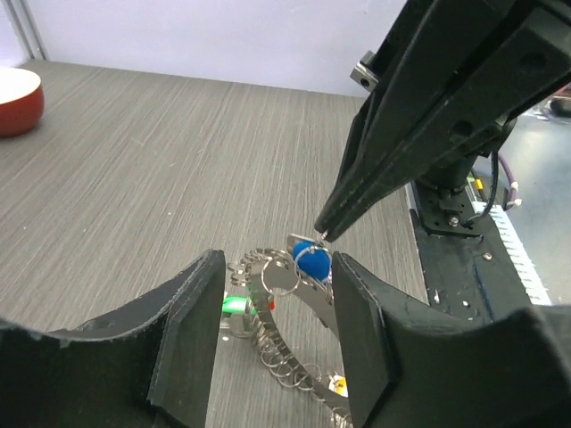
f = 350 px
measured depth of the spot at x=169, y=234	0.384 metres
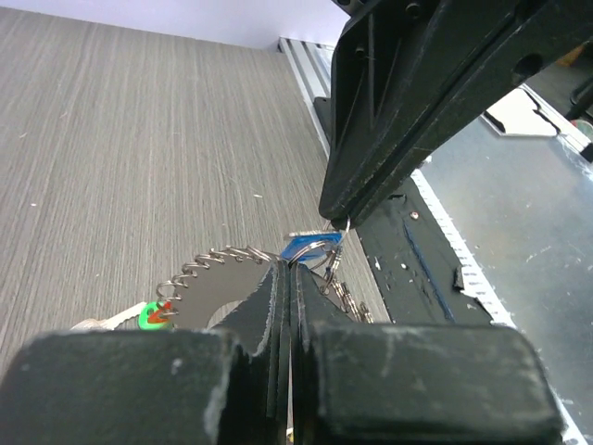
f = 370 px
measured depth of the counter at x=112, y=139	0.373 metres
